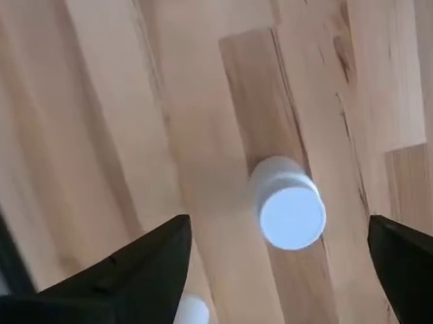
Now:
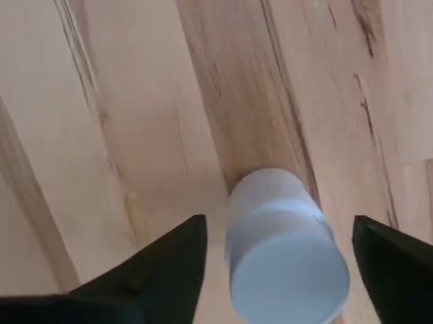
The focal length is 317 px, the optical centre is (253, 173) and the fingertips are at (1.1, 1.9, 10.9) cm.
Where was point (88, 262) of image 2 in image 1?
[148, 217]
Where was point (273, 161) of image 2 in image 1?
[280, 151]
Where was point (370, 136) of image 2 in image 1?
[346, 135]
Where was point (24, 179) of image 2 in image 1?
[111, 161]
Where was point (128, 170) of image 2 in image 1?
[181, 155]
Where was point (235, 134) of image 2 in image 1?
[255, 133]
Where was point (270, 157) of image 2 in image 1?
[278, 148]
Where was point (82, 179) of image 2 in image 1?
[149, 161]
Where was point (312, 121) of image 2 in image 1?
[308, 124]
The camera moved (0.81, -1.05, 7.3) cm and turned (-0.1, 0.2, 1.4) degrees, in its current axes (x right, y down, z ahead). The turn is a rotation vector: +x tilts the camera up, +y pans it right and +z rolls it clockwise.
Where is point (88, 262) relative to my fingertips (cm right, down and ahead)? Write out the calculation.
In image 1: (148, 217)
Lens distortion: small
Corrected for the turn = (148, 217) rotated by (0.1, -0.2, -1.4) degrees = (148, 219)
Shift in x = 148 - 88 = 60 px
Pixels from centre = 148 - 253 = -105 px
Depth = (focal length * move right - pixels from centre * move ahead) / shift = (317 * 0.81 - (-105) * 7.3) / 60 = (256.77 - (-766.5)) / 60 = 1023.27 / 60 = 17.1 cm
Right of the camera ≈ -9.1 cm
Down from the camera ≈ 4.8 cm
Offset = (right, down, depth) - fingertips = (-9.1, 4.8, 17.1) - (1.1, 1.9, 10.9) = (-10.2, 2.9, 6.2) cm
Would the fingertips close on that exact spot? no
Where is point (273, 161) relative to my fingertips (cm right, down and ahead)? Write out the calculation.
In image 1: (280, 151)
Lens distortion: small
Corrected for the turn = (280, 151) rotated by (0.1, -0.2, -1.4) degrees = (278, 150)
Shift in y = 150 - 161 = -11 px
Pixels from centre = 150 - 173 = -23 px
Depth = (focal length * move down - pixels from centre * move ahead) / shift = (317 * (-1.05) - (-23) * 7.3) / (-11) = (-332.85 - (-167.9)) / (-11) = -164.95 / (-11) = 15.0 cm
Right of the camera = (x - centre x) * depth / focal length = (273 - 253) * 15.0 / 317 = 0.9 cm
Down from the camera = (y - centre y) * depth / focal length = (161 - 173) * 15.0 / 317 = -0.6 cm
Offset = (right, down, depth) - fingertips = (0.9, -0.6, 15.0) - (1.1, 1.9, 10.9) = (-0.2, -2.5, 4.1) cm
Would the fingertips close on that exact spot? no
